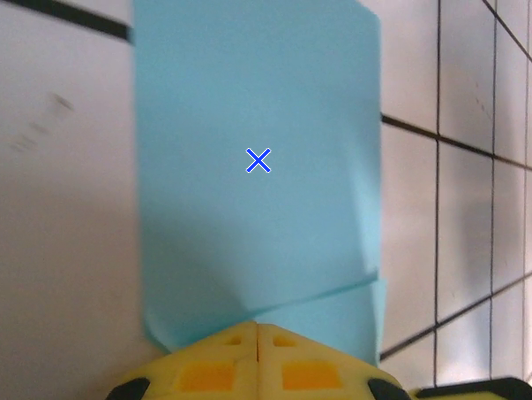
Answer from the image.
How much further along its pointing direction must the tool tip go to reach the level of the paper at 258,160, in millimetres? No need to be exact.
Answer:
27 millimetres
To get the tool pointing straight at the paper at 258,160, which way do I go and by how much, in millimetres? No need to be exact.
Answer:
Right by 2 millimetres / up by 42 millimetres
